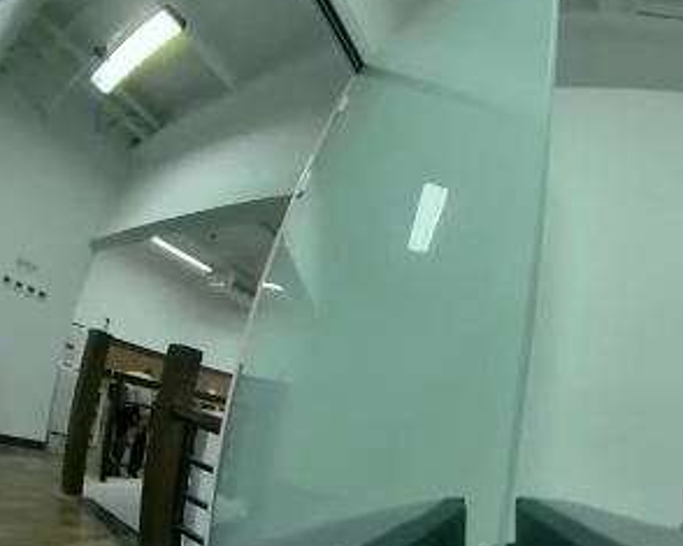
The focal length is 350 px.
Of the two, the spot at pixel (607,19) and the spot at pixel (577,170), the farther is the spot at pixel (607,19).
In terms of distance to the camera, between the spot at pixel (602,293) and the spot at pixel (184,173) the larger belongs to the spot at pixel (184,173).
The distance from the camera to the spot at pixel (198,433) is 5 ft.
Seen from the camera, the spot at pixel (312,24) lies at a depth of 8 ft.
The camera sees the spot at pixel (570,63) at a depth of 4 ft.
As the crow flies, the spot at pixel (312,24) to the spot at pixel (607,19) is 6 ft.
